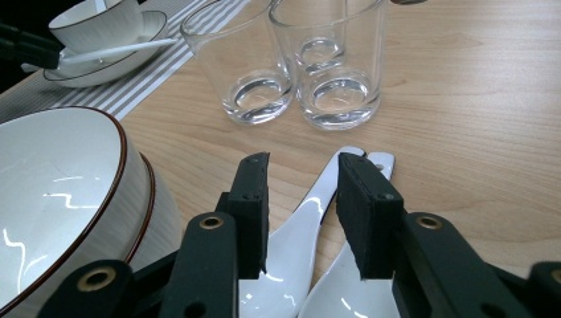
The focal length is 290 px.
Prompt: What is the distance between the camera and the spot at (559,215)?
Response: 14.2 cm.

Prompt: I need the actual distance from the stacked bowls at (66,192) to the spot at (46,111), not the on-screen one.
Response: 4.6 cm.

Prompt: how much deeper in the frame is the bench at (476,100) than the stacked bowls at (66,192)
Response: 4.2 cm.

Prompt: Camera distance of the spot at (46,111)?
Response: 14.8 cm.

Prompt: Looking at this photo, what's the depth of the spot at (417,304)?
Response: 6.5 cm.

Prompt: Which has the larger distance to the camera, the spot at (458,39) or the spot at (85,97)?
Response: The spot at (85,97).

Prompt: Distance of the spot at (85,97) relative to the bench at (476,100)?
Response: 43.2 cm.

